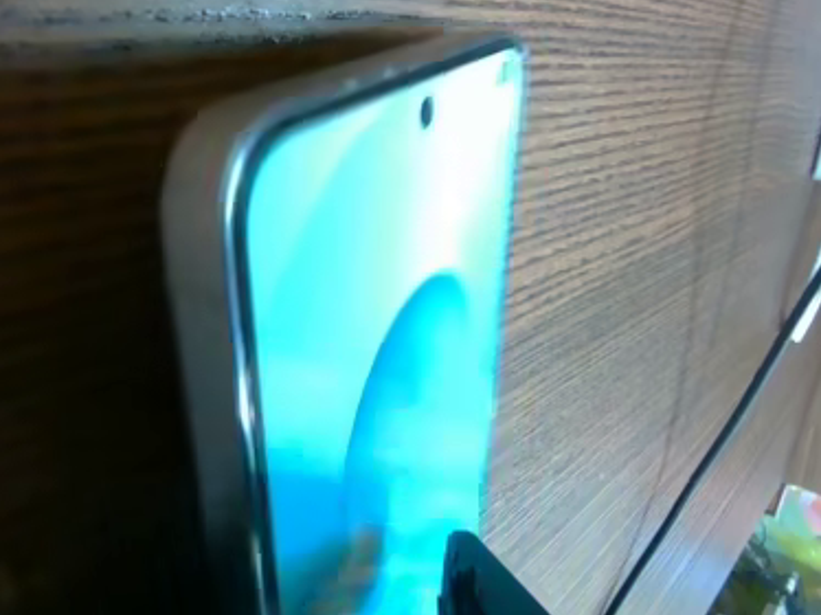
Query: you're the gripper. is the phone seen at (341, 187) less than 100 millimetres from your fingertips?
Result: Yes.
